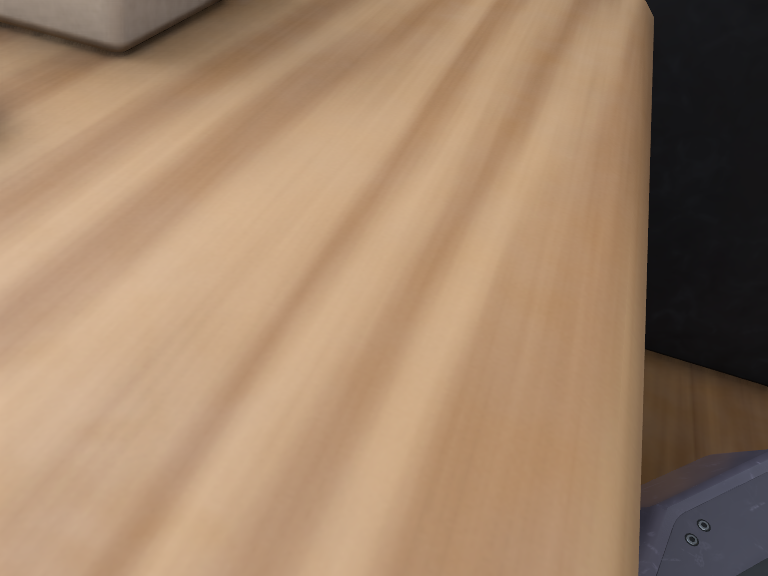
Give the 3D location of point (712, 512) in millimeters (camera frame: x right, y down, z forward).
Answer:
(207, 142, 431)

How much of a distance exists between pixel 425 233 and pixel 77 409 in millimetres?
136

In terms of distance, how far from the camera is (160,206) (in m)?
0.250

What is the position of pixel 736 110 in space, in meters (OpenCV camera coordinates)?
(0.365, -0.184, 0.707)

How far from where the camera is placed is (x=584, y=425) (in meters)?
0.196

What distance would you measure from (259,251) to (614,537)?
142mm

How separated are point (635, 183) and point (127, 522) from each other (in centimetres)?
26.2

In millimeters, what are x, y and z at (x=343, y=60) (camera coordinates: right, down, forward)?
(-22, -125, 376)

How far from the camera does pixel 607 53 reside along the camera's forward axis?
1.442ft

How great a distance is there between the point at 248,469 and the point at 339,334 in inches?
2.16

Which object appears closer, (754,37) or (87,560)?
(87,560)

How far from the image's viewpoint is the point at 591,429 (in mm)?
196

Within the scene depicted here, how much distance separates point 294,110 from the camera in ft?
1.057

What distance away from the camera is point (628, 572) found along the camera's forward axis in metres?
0.173

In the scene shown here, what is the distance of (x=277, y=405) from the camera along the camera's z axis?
0.610 feet

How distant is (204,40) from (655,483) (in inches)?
17.01

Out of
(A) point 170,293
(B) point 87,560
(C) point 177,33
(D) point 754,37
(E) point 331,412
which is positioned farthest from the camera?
(D) point 754,37

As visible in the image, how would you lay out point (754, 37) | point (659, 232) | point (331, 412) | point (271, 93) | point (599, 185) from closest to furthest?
point (331, 412) → point (599, 185) → point (271, 93) → point (754, 37) → point (659, 232)

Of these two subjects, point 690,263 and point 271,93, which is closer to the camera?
point 271,93

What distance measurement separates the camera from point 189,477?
0.166 meters

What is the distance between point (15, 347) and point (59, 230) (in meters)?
0.056

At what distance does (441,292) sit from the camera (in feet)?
0.762

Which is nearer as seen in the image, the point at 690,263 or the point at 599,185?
the point at 599,185
